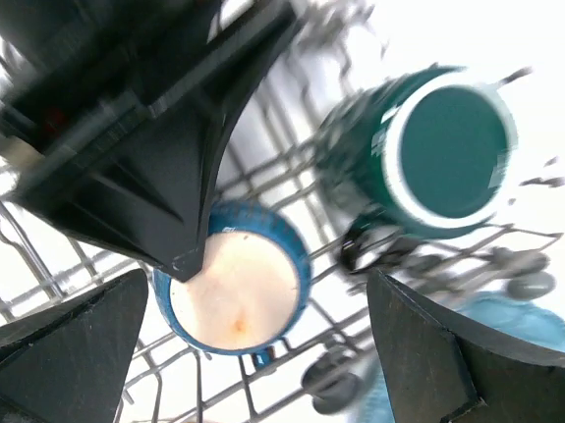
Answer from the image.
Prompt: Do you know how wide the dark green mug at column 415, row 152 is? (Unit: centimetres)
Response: 10.8 cm.

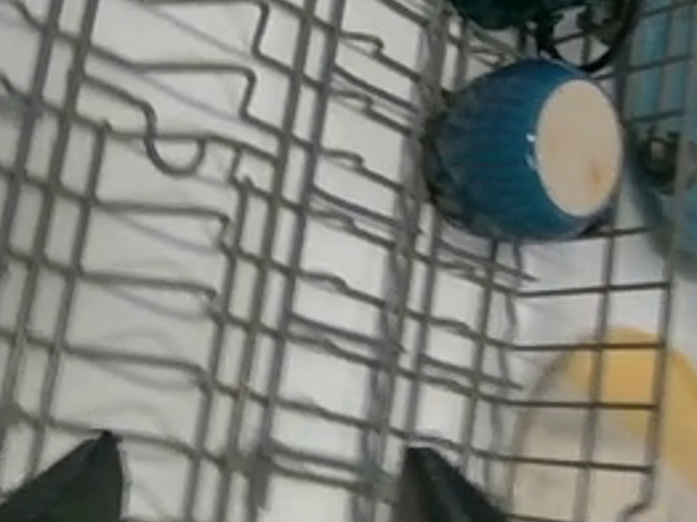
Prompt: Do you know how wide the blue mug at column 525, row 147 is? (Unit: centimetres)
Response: 9.3 cm.

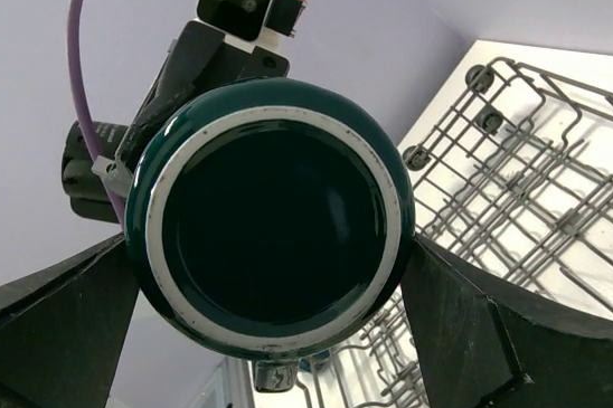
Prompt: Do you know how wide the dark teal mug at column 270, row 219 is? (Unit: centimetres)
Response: 7.8 cm.

